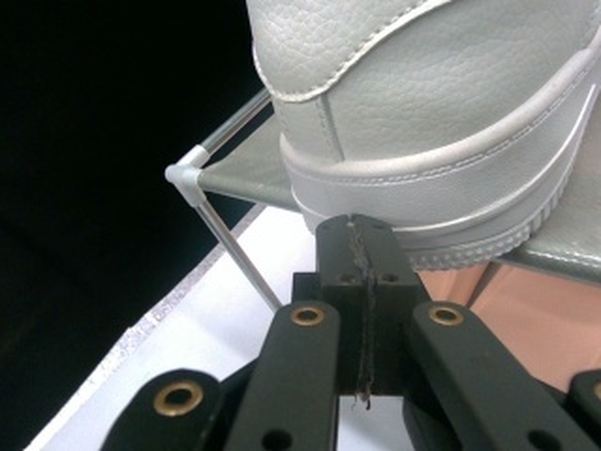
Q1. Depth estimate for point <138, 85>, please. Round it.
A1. roughly 41 in

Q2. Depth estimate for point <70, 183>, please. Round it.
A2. roughly 40 in

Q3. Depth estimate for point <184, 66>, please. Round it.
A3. roughly 44 in

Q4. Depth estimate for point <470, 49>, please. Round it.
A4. roughly 3 in

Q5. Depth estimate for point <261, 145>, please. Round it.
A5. roughly 9 in

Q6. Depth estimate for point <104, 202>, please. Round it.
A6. roughly 43 in

